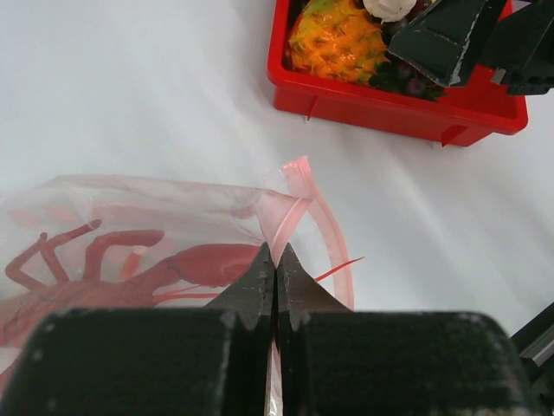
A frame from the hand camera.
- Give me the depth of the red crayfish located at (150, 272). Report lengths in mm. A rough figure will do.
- 307 millimeters.
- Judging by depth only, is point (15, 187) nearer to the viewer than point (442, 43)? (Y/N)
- N.
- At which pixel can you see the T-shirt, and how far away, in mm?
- I can't see the T-shirt here.
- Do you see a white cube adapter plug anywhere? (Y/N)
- N.
